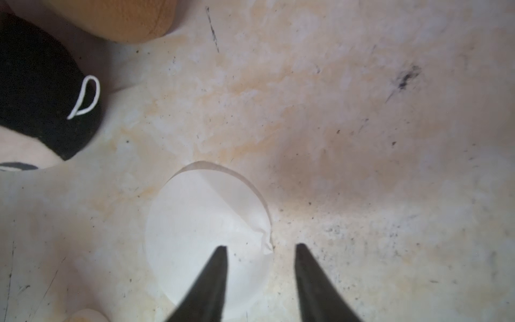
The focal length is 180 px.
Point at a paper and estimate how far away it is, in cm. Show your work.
Position in the image: (208, 211)
Edge pixels: (147, 222), (272, 260)
Span in the image = √((272 − 147)² + (260 − 222)²) = 131 px
Physical span ≈ 12.2 cm
Depth = focal length × physical span ÷ span in the image = 180 × 12.2 ÷ 131 = 16.8 cm
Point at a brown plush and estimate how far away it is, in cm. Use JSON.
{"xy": [133, 21], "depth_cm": 13.1}
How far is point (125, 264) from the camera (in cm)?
17.5
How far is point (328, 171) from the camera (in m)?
0.148
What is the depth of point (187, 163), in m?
0.168
